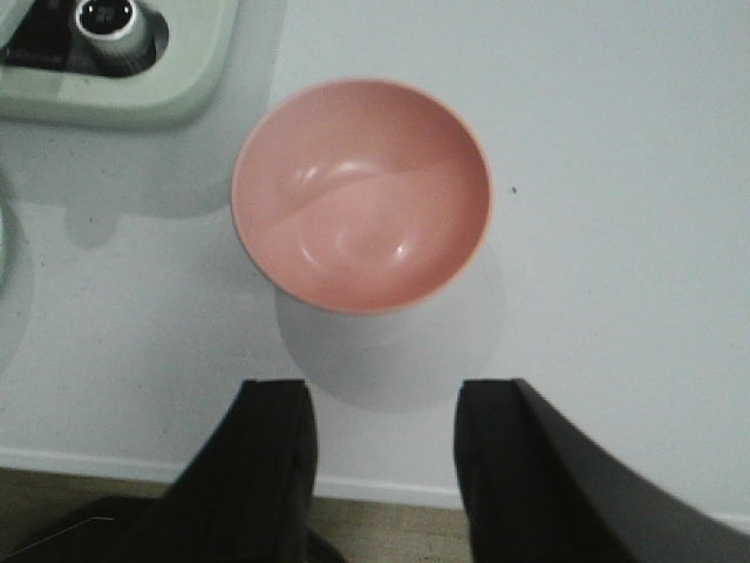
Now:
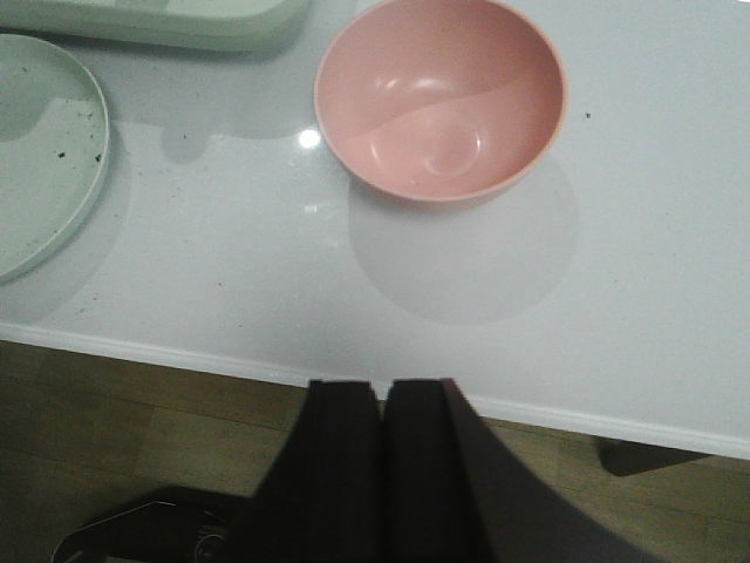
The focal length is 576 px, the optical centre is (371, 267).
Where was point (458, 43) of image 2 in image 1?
[381, 123]
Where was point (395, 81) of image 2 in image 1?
[316, 167]
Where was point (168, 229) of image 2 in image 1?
[78, 326]
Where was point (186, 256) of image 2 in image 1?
[100, 356]
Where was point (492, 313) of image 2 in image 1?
[422, 405]
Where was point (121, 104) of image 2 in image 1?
[17, 183]
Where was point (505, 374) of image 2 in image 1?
[435, 468]
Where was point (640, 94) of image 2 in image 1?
[561, 167]
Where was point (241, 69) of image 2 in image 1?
[152, 140]
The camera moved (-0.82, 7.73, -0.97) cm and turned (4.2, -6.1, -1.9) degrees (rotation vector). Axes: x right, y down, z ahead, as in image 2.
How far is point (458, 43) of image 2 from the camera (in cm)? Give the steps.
Same point in image 1: (381, 123)
Lens distortion: small
Corrected for the turn = (381, 123) rotated by (-4.2, 6.1, 1.9) degrees = (446, 168)
Disparity in y = 168 − 43 = 125 px
Pixels from centre = 168 − 267 = -99 px
Depth = (focal length × move down − pixels from centre × move ahead) / disparity = (576 × 7.73 − (-99) × (-0.97)) / 125 = (4452.48 − 96.03) / 125 = 4356.45 / 125 = 34.9 cm
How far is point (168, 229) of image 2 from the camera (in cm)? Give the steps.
Same point in image 1: (78, 326)
Lens distortion: small
Corrected for the turn = (78, 326) rotated by (-4.2, 6.1, 1.9) degrees = (147, 357)
Disparity in y = 357 − 229 = 128 px
Pixels from centre = 357 − 267 = 90 px
Depth = (focal length × move down − pixels from centre × move ahead) / disparity = (576 × 7.73 − 90 × (-0.97)) / 128 = (4452.48 − (-87.3)) / 128 = 4539.78 / 128 = 35.5 cm
